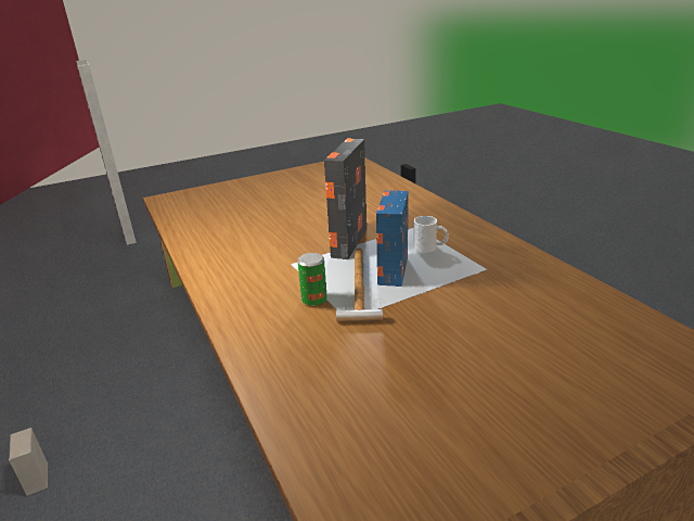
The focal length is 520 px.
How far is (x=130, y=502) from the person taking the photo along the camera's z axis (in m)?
1.92

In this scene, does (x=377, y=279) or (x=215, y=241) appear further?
(x=215, y=241)

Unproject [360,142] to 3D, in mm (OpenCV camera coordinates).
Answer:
(39, -342, 1525)

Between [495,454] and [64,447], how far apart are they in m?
1.95

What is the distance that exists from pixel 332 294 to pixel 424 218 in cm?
39.5

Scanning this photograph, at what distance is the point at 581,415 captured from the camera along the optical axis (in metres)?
0.96

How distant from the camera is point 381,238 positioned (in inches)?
52.15

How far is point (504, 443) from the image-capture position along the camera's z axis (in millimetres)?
915

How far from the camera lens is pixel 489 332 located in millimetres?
1194

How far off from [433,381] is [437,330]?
0.17m

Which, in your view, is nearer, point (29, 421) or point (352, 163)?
point (352, 163)

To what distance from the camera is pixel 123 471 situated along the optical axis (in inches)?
80.34

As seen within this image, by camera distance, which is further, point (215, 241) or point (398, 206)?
point (215, 241)

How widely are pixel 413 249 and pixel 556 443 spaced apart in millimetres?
761

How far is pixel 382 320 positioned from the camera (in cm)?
124.6

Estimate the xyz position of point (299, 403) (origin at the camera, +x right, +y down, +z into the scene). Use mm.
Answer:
(-92, 278, 1024)

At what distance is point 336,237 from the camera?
1.50 meters

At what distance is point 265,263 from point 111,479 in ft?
3.83

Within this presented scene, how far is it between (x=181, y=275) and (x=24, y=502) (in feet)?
3.94

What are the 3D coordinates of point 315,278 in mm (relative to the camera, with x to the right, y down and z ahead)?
(-78, 44, 1276)

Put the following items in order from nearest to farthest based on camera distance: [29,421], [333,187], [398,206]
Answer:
[398,206] → [333,187] → [29,421]

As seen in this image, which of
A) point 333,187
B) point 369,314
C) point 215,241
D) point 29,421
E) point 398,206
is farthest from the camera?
point 29,421

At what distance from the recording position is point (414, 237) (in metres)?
1.54
